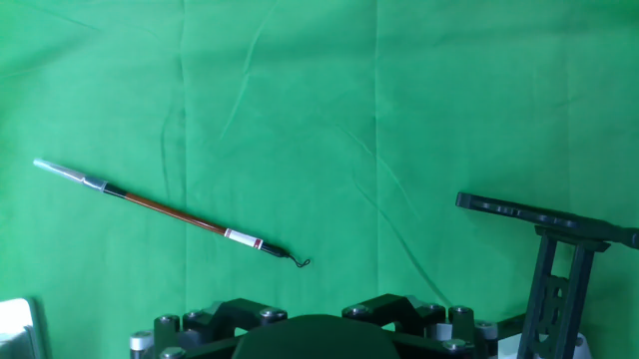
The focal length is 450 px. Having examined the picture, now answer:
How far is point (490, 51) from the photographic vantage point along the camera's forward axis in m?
0.428

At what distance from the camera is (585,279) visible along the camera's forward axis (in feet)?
1.065

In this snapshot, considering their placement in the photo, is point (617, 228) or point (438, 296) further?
point (438, 296)

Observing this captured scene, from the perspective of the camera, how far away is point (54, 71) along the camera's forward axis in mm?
418

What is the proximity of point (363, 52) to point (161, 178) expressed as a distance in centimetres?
22.4

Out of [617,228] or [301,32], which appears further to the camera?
[301,32]

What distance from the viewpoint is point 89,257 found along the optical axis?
1.383 feet

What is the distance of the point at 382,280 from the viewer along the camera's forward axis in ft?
1.404

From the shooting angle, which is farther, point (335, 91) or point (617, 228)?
point (335, 91)

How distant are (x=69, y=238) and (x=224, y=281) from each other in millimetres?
148

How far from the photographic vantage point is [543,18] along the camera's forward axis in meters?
0.426

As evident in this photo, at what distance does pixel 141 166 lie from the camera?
42.2 centimetres

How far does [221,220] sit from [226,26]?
182 mm

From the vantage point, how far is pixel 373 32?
0.425 m

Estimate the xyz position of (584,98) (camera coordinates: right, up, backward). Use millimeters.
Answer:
(249, 74, -431)

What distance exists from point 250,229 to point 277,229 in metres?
0.025

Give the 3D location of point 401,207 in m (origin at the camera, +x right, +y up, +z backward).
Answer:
(0.075, -0.031, -0.428)

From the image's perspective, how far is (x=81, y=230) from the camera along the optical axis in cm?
42.1

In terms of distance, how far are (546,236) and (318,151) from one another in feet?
0.680

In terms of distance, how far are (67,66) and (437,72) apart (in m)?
0.345

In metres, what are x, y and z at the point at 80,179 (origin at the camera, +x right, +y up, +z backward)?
(-0.223, -0.003, -0.417)
